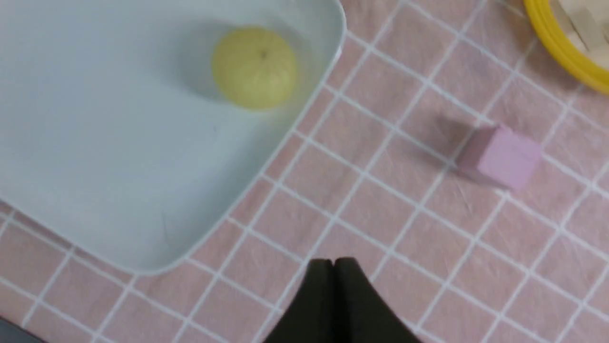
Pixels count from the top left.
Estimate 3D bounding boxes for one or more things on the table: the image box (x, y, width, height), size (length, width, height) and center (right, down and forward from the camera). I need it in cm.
1. pink block: [457, 125, 84, 65]; [3.9, 3.8, 3.5]; [13.2, -0.8, 29.9] cm

